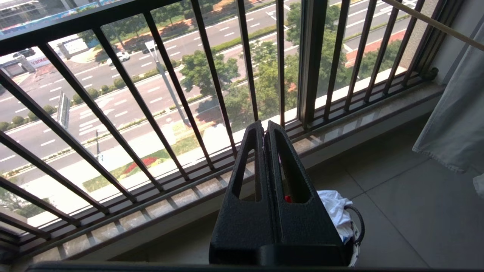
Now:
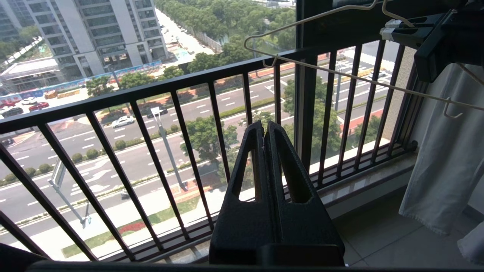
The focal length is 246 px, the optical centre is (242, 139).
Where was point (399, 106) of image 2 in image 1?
[424, 28]
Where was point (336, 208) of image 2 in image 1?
[341, 144]
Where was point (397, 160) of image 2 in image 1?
[412, 91]
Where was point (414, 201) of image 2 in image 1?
[430, 136]
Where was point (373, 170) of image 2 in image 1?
[384, 103]
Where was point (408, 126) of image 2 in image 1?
[431, 51]
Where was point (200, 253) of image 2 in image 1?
[201, 193]
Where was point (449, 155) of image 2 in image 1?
out of view
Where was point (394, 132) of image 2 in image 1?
[414, 58]
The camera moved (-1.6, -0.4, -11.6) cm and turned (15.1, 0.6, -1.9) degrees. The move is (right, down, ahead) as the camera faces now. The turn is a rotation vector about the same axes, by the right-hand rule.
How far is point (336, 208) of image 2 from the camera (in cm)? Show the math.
In image 1: (341, 144)
Lens distortion: small
With the camera's turn undone = (341, 144) rotated by (-15.1, -0.6, 1.9) degrees = (341, 214)
Parallax in y = 214 - 208 = 6 px, too small to triangulate
Estimated depth ≈ 149.8 cm
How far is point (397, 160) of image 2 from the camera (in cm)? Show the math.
In image 1: (412, 91)
Lens distortion: small
With the camera's turn undone = (412, 91) rotated by (-15.1, -0.6, 1.9) degrees = (406, 162)
Parallax in x = 406 - 397 = 9 px, too small to triangulate
Estimated depth ≈ 161.1 cm
